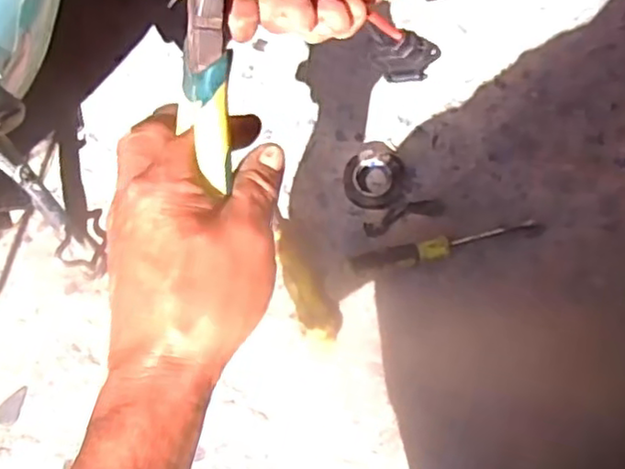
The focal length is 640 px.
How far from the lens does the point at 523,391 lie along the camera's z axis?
596mm

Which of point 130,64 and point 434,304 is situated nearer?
point 434,304

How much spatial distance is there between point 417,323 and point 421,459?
123 mm

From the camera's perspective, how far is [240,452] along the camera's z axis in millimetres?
587

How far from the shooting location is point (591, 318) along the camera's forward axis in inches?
23.80

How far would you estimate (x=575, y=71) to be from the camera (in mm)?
660

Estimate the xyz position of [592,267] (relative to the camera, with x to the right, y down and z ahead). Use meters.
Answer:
(0.272, 0.032, 0.614)

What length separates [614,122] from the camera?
64.4 centimetres

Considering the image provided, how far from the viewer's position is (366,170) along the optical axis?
0.63 m

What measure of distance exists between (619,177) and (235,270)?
1.638ft

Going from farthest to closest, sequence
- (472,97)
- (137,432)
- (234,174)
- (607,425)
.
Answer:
(472,97)
(607,425)
(234,174)
(137,432)

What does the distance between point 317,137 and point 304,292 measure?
0.541 ft

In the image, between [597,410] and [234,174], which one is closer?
[234,174]

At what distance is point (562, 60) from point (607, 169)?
0.12 metres

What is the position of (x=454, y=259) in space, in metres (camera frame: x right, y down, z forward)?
(0.137, 0.024, 0.612)

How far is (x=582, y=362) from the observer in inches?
23.49

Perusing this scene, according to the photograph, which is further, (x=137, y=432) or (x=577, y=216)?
(x=577, y=216)

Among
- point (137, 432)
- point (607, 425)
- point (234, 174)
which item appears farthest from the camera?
point (607, 425)

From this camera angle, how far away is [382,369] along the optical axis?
1.961ft

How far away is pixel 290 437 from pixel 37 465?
230mm

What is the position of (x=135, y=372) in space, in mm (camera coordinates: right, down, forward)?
(-71, 55, 261)

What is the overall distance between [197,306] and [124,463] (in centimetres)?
6.5

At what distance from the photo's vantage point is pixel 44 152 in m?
0.66
